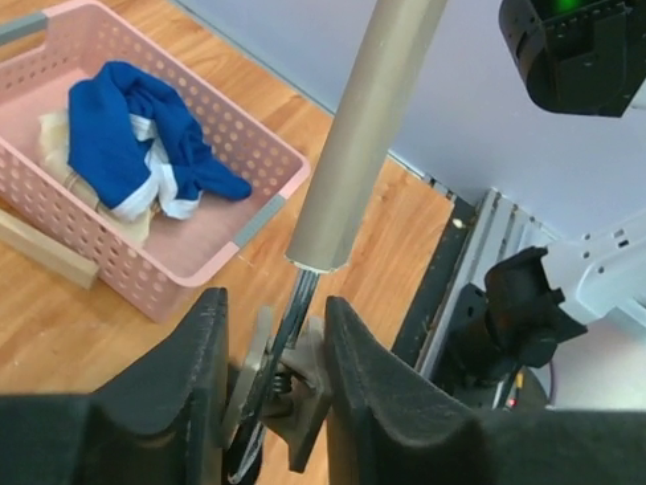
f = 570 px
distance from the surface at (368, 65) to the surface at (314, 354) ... 0.063 meters
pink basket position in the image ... (65, 221)
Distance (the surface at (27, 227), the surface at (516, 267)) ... 0.427 meters
